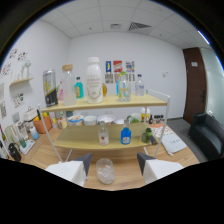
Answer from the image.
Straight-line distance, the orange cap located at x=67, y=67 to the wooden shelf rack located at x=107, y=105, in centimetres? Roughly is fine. Around 18 cm, point to point.
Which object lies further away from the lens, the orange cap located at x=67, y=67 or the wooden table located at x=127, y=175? The wooden table is the more distant one.
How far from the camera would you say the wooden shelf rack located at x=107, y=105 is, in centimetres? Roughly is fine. Somewhere near 25 cm.
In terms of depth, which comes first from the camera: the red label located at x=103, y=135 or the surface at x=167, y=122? It's the red label located at x=103, y=135.
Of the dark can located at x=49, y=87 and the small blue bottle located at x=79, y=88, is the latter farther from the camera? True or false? True.
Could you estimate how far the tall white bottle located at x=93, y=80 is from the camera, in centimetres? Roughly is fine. The depth is 24 cm.
